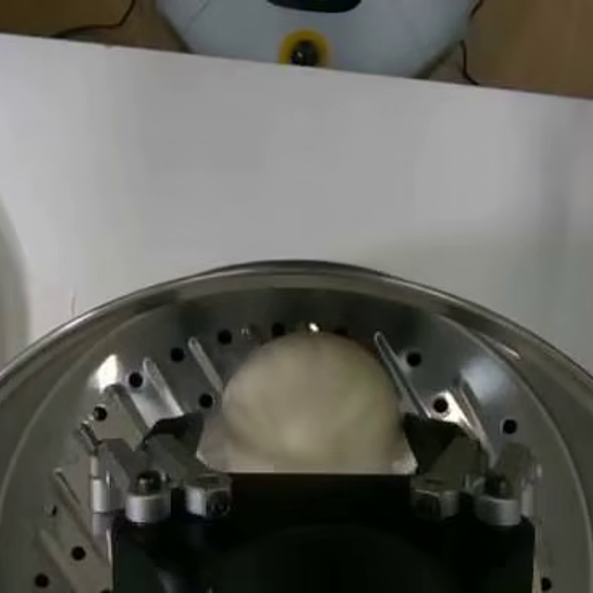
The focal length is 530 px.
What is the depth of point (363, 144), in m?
0.376
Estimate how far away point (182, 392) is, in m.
0.242
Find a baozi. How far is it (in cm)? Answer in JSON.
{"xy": [303, 395], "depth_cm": 20.0}
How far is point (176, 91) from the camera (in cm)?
37.5
